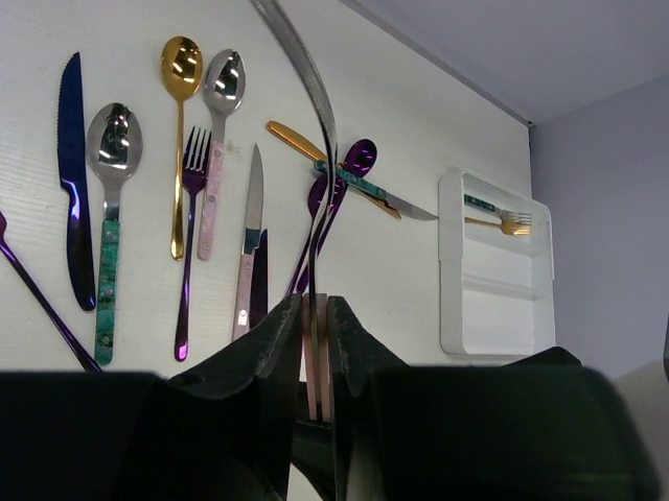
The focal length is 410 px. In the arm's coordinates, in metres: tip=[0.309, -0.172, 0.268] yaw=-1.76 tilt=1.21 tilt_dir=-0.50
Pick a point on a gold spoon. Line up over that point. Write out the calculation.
Gold spoon: at (182, 65)
Where the gripper would land: (315, 303)
Gap right in the image: about 0.008 m (measured in the arm's xy plane; from this camera angle, the point appears left of the landing spot)
Gap up in the image: about 0.237 m
Image right, in the arm's axes = (cos(yaw), sin(yaw)) = (cos(-1.76), sin(-1.76)) = (-0.188, -0.982)
Image up, in the arm's axes = (-sin(yaw), cos(yaw)) = (0.982, -0.188)
Move = gap right * image right + gap up * image up = 0.008 * (-0.188, -0.982) + 0.237 * (0.982, -0.188) = (0.231, -0.052) m
Goal = tip + move = (0.309, -0.172) + (0.231, -0.052) = (0.540, -0.224) m
Distance to move = sqrt(0.231^2 + (-0.052)^2) = 0.237 m
Already lined up (within 0.02 m)? 0.237 >= 0.02, so no
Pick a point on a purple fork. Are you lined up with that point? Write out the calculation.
Purple fork: at (195, 157)
Where the gripper would land: (315, 303)
Gap right in the image: about 0.034 m (measured in the arm's xy plane; from this camera angle, the point appears left of the landing spot)
Gap up in the image: about 0.159 m
Image right, in the arm's axes = (cos(yaw), sin(yaw)) = (cos(-1.76), sin(-1.76)) = (-0.188, -0.982)
Image up, in the arm's axes = (-sin(yaw), cos(yaw)) = (0.982, -0.188)
Move = gap right * image right + gap up * image up = 0.034 * (-0.188, -0.982) + 0.159 * (0.982, -0.188) = (0.150, -0.063) m
Goal = tip + move = (0.309, -0.172) + (0.150, -0.063) = (0.459, -0.235) m
Distance to move = sqrt(0.150^2 + (-0.063)^2) = 0.163 m
Lined up (within 0.02 m)? 0.163 >= 0.02, so no
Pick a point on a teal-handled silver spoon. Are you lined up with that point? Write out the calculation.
Teal-handled silver spoon: at (115, 146)
Where the gripper would land: (315, 303)
Gap right in the image: about -0.037 m
Gap up in the image: about 0.141 m
Image right, in the arm's axes = (cos(yaw), sin(yaw)) = (cos(-1.76), sin(-1.76)) = (-0.188, -0.982)
Image up, in the arm's axes = (-sin(yaw), cos(yaw)) = (0.982, -0.188)
Move = gap right * image right + gap up * image up = -0.037 * (-0.188, -0.982) + 0.141 * (0.982, -0.188) = (0.145, 0.010) m
Goal = tip + move = (0.309, -0.172) + (0.145, 0.010) = (0.454, -0.162) m
Distance to move = sqrt(0.145^2 + 0.010^2) = 0.145 m
Lined up (within 0.02 m)? 0.145 >= 0.02, so no
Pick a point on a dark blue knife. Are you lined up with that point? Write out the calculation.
Dark blue knife: at (70, 99)
Where the gripper would land: (315, 303)
Gap right in the image: about -0.072 m
Gap up in the image: about 0.180 m
Image right, in the arm's axes = (cos(yaw), sin(yaw)) = (cos(-1.76), sin(-1.76)) = (-0.188, -0.982)
Image up, in the arm's axes = (-sin(yaw), cos(yaw)) = (0.982, -0.188)
Move = gap right * image right + gap up * image up = -0.072 * (-0.188, -0.982) + 0.180 * (0.982, -0.188) = (0.190, 0.037) m
Goal = tip + move = (0.309, -0.172) + (0.190, 0.037) = (0.499, -0.135) m
Distance to move = sqrt(0.190^2 + 0.037^2) = 0.194 m
Lined up (within 0.02 m)? 0.194 >= 0.02, so no
